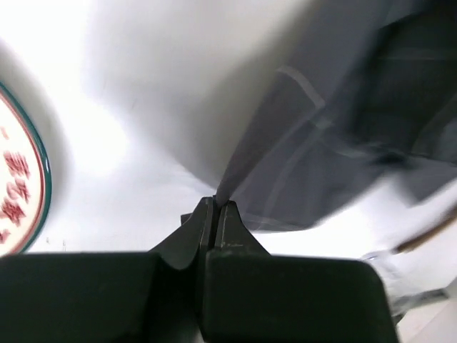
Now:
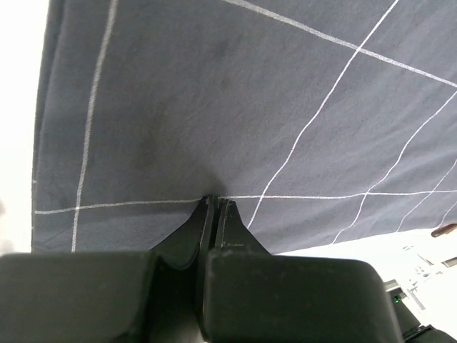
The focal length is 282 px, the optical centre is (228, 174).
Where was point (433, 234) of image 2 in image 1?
[391, 251]
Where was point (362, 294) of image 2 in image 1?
on the gripper
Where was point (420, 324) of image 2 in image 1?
out of view
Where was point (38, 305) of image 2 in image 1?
on the gripper
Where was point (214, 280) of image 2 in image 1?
on the gripper
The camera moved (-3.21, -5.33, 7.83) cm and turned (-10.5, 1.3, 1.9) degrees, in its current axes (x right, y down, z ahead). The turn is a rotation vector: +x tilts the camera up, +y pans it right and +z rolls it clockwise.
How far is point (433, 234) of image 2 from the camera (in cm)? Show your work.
Match in image 1: (391, 251)
Lens distortion: small
Corrected for the turn = (391, 251) rotated by (10.5, -1.3, -1.9) degrees = (379, 192)
Shift in x = 379 − 433 = -54 px
Pixels from centre = 379 − 228 = 151 px
Depth = (focal length × move right − pixels from centre × move ahead) ÷ shift = (282 × (-3.21) − 151 × 7.83) ÷ (-54) = (-905.22 − 1182.33) ÷ (-54) = -2087.55 ÷ (-54) = 38.7 cm
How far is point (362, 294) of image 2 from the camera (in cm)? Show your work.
Match in image 1: it moves with the camera, so can't triangulate
Estimated depth ≈ 3.1 cm
